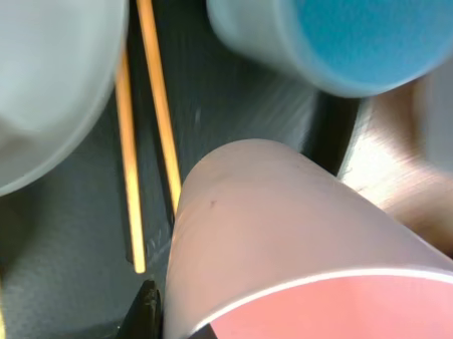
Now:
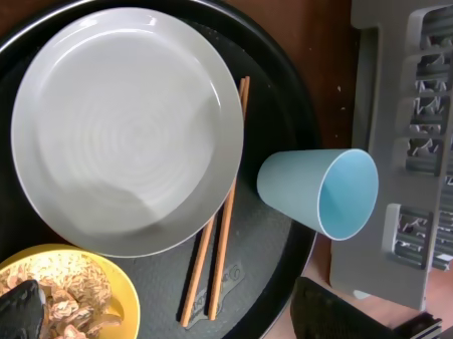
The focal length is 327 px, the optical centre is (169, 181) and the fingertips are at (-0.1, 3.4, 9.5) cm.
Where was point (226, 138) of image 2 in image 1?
out of view
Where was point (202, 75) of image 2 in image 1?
out of view
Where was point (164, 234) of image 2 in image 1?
[34, 148]
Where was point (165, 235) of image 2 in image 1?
[35, 150]
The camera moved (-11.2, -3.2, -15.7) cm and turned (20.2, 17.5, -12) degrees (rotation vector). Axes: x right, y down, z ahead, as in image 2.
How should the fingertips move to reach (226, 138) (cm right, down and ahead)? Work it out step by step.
Match in image 1: out of view, so can't triangulate
Estimated depth ~ 29.5 cm
Right of the camera = (x - centre x) * depth / focal length = (226 - 169) * 29.5 / 327 = 5.1 cm
Down from the camera = (y - centre y) * depth / focal length = (138 - 181) * 29.5 / 327 = -3.9 cm
From the fingertips = (right, down, depth) - fingertips = (5.1, -3.9, 29.5) - (-0.1, 3.4, 9.5) = (5.2, -7.3, 20.0) cm
Between the fingers? no
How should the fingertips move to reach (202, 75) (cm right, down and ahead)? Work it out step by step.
Match in image 1: out of view, so can't triangulate
Estimated depth ~ 27.5 cm
Right of the camera = (x - centre x) * depth / focal length = (202 - 169) * 27.5 / 327 = 2.8 cm
Down from the camera = (y - centre y) * depth / focal length = (75 - 181) * 27.5 / 327 = -8.9 cm
From the fingertips = (right, down, depth) - fingertips = (2.8, -8.9, 27.5) - (-0.1, 3.4, 9.5) = (2.9, -12.3, 18.0) cm
Between the fingers? no
